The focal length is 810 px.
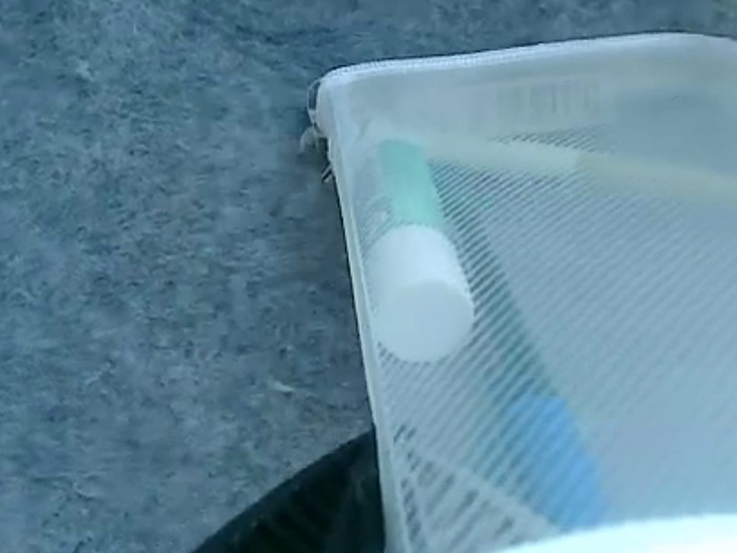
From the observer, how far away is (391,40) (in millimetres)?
276

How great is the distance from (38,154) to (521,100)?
151 mm

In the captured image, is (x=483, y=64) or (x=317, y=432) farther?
(x=317, y=432)

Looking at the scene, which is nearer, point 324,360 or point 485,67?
point 485,67

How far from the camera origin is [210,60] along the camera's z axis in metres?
0.271

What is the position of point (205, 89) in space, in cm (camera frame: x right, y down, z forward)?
(-5.2, -5.9, 27.1)

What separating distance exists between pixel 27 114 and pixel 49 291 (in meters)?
0.055

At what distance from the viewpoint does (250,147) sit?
10.77 inches

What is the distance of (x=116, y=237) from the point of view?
0.271 meters

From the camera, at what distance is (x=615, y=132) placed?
0.735 feet

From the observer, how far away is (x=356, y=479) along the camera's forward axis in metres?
0.123

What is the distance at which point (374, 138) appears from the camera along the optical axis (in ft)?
0.764

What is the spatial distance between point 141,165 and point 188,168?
0.57 inches

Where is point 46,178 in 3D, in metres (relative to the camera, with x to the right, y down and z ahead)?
(-0.101, -0.031, 0.270)

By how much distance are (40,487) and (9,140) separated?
11.2cm

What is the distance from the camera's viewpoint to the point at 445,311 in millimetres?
149

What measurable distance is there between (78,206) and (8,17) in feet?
0.199

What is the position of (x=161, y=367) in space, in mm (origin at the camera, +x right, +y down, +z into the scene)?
(-69, 30, 276)

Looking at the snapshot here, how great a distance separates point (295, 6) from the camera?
0.274 meters

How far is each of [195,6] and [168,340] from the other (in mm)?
107
